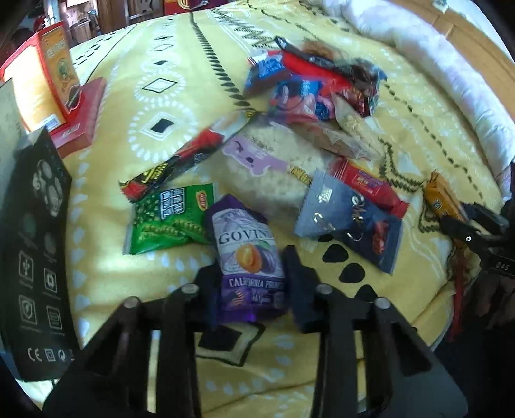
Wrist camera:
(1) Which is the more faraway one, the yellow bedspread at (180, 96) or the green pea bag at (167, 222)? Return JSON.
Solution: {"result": "yellow bedspread"}
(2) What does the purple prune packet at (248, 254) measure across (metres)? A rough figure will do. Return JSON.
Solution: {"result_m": 0.03}
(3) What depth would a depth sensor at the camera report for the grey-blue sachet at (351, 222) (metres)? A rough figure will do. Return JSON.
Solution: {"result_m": 0.12}
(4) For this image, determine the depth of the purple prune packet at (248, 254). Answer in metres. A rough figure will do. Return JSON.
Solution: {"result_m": 0.09}
